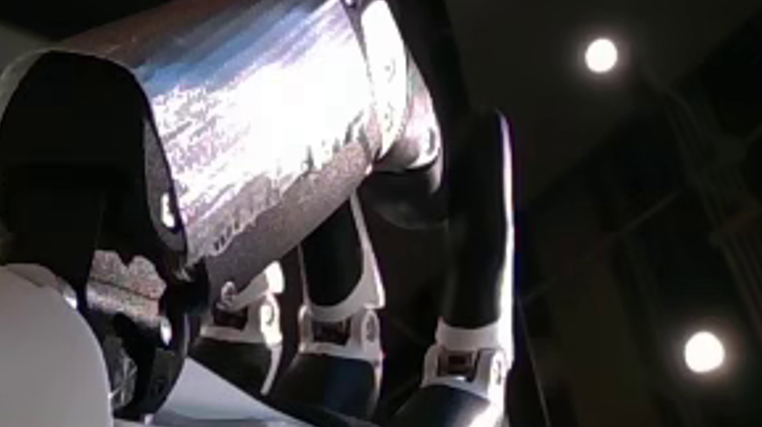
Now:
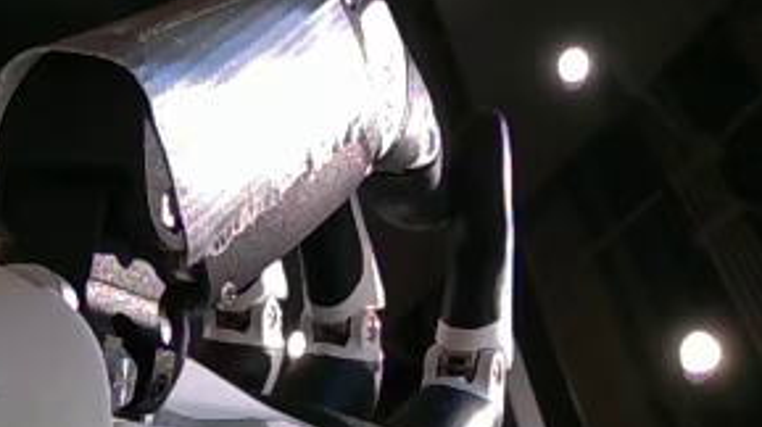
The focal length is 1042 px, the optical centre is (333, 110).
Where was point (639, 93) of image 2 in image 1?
[666, 90]
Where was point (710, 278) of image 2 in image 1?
[723, 279]
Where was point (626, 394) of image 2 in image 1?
[630, 388]
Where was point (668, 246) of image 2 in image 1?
[683, 244]
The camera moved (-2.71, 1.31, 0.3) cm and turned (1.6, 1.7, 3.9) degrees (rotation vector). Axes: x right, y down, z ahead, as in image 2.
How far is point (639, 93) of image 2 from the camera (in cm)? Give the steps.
Match in image 1: (666, 90)
Lens distortion: small
With the camera's turn undone = (666, 90) rotated by (-1.6, -1.7, -3.9) degrees = (631, 98)
Parallax in x = 631 - 639 = -8 px, too small to triangulate
Depth by eye ≈ 397.8 cm
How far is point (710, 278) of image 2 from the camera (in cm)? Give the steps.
Match in image 1: (723, 279)
Lens distortion: small
With the camera's turn undone = (723, 279) rotated by (-1.6, -1.7, -3.9) degrees = (701, 281)
Parallax in x = 701 - 710 = -9 px, too small to triangulate
Depth by eye ≈ 354.6 cm
